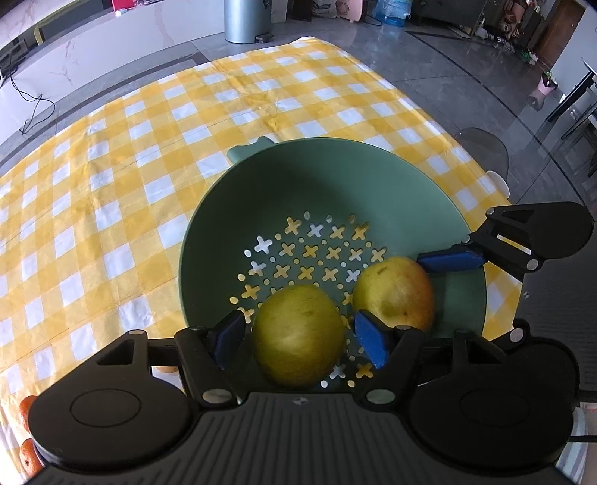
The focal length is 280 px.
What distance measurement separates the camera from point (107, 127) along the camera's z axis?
0.942ft

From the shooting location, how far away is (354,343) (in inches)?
8.44

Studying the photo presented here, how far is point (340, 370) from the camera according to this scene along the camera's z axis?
20.3 cm

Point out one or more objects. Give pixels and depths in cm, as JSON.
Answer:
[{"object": "checked yellow cloth", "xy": [112, 187], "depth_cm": 25.1}, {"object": "green pear", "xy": [299, 336], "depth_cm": 14.8}, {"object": "reddish pear", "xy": [394, 293], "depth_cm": 17.8}, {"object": "colander", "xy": [373, 179], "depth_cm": 21.8}]

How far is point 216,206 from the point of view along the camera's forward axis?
0.568 feet

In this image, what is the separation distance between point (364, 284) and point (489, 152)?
620 mm

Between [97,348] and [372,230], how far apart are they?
0.272 meters

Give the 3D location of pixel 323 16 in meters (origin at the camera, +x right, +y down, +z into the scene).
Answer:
(0.167, -1.617, 1.428)

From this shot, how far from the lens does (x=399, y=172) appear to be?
0.203 m

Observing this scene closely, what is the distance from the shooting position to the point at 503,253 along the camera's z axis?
0.414 ft

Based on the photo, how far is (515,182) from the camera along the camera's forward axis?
0.980 metres

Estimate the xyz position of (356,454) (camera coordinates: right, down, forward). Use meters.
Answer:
(0.011, 0.040, 0.042)

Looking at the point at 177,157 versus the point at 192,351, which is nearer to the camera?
the point at 192,351

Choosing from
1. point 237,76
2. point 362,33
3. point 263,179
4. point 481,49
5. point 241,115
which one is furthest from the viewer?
point 481,49

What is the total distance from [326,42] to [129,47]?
125.1 centimetres

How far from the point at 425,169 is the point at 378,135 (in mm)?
73

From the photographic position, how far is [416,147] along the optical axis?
0.323 m

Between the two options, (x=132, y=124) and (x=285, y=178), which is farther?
(x=132, y=124)
